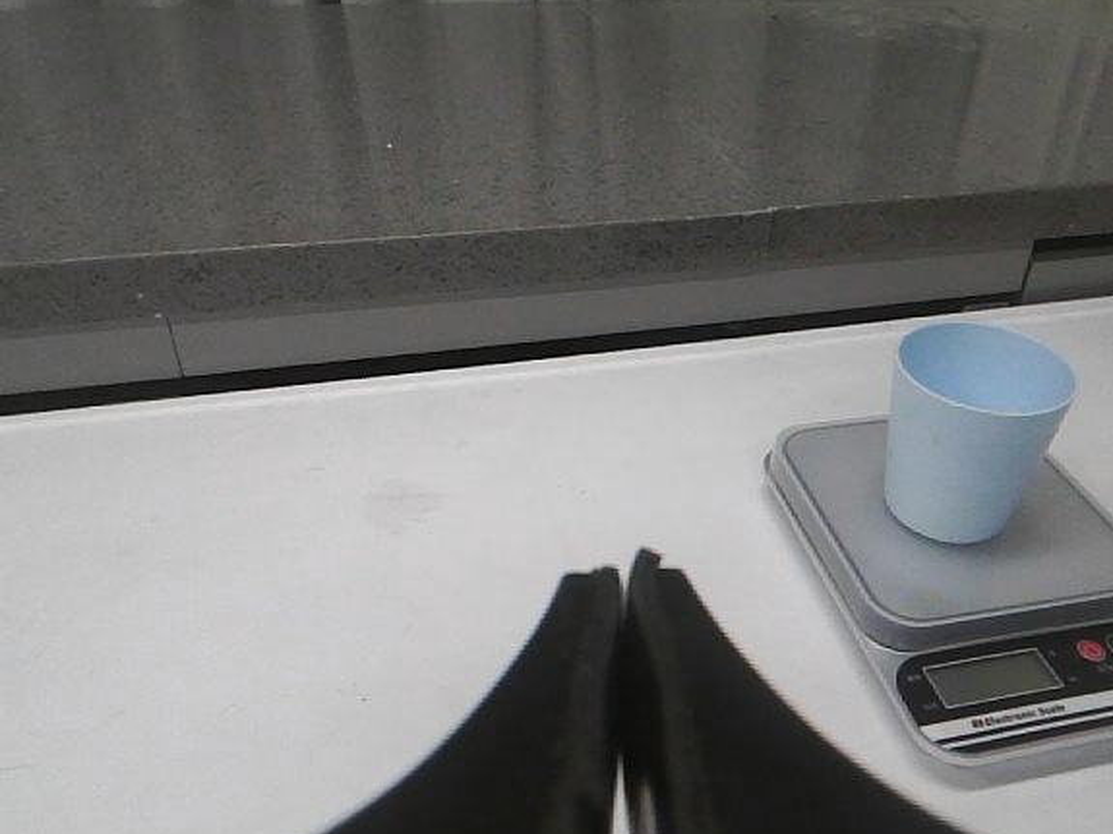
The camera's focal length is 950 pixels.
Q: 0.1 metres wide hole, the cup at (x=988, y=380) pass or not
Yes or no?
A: Yes
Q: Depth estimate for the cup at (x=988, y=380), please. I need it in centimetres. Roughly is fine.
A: 45 centimetres or so.
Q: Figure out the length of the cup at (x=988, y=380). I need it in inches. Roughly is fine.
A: It's about 4 inches long.
